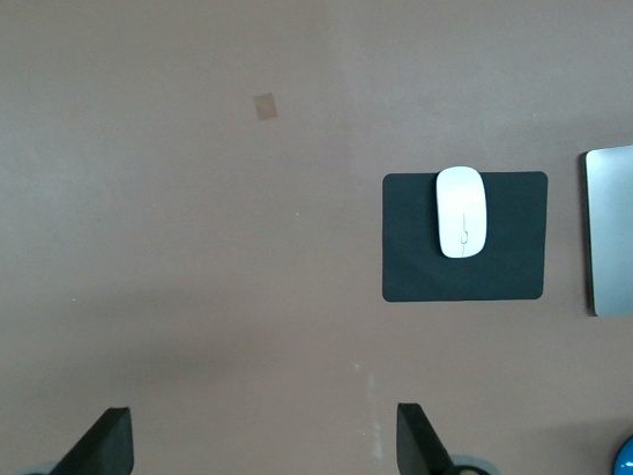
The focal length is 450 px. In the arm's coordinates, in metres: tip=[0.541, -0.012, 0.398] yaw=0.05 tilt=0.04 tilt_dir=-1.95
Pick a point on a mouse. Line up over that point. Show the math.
Mouse: at (461, 212)
Where the gripper would land: (291, 254)
Offset right in the image ~ 0.207 m
Offset up in the image ~ 0.050 m
Image right, in the arm's axes = (cos(yaw), sin(yaw)) = (cos(0.05), sin(0.05)) = (0.999, 0.050)
Image up, in the arm's axes = (-sin(yaw), cos(yaw)) = (-0.050, 0.999)
Move = offset right * image right + offset up * image up = 0.207 * (0.999, 0.050) + 0.050 * (-0.050, 0.999) = (0.204, 0.060) m
Target = tip + move = (0.541, -0.012) + (0.204, 0.060) = (0.745, 0.048) m
Distance to move = sqrt(0.204**2 + 0.060**2) = 0.213 m
Lined up to begin with (within 0.02 m)? 0.213 >= 0.02, so no
